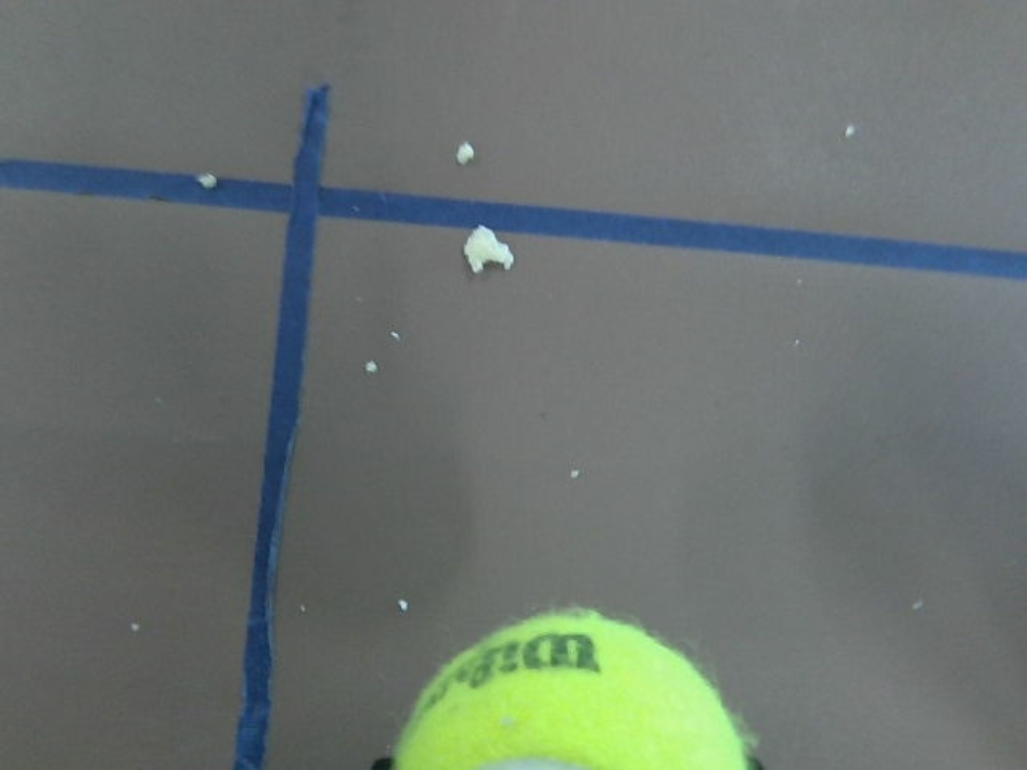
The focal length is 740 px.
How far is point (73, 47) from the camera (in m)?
0.254
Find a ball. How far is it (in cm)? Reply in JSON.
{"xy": [572, 688], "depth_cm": 12.9}
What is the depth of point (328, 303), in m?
0.254
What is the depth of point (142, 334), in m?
0.249
